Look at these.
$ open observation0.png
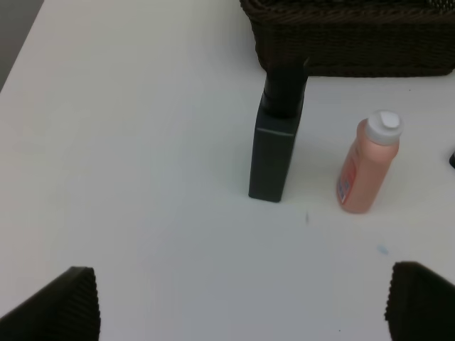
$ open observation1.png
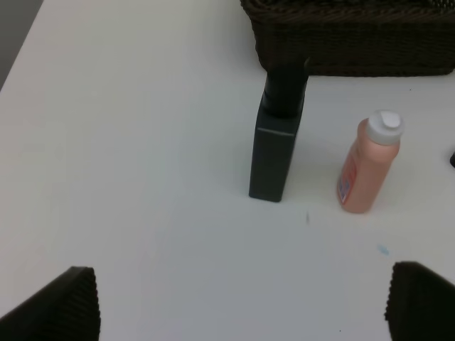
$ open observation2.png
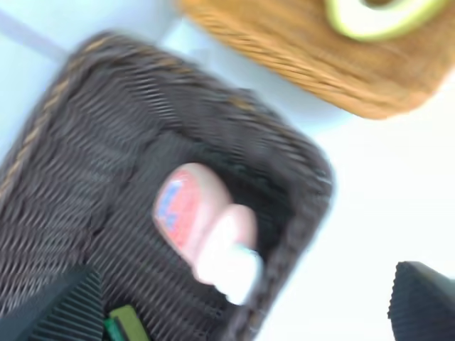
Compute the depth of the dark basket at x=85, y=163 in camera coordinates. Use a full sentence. Looking through the camera, the dark basket at x=85, y=163 is about 332 mm away.
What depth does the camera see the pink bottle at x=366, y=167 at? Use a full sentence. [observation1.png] The distance between the lens and the pink bottle at x=366, y=167 is 377 mm.
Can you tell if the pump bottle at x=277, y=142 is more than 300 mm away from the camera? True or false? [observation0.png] True.
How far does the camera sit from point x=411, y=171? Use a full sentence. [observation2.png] From the lens, point x=411, y=171 is about 320 mm away.
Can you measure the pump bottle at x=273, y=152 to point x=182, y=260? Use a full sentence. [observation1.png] The vector from the pump bottle at x=273, y=152 to point x=182, y=260 has a length of 131 mm.
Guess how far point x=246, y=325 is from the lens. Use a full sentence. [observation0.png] From where the picture was taken, point x=246, y=325 is about 368 mm away.
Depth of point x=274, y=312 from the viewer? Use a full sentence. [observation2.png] The depth of point x=274, y=312 is 347 mm.
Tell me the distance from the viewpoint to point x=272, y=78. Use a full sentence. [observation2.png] Point x=272, y=78 sits 349 mm from the camera.
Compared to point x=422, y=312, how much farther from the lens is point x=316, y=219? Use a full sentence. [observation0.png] Point x=316, y=219 sits deeper in the scene than point x=422, y=312, by 333 mm.
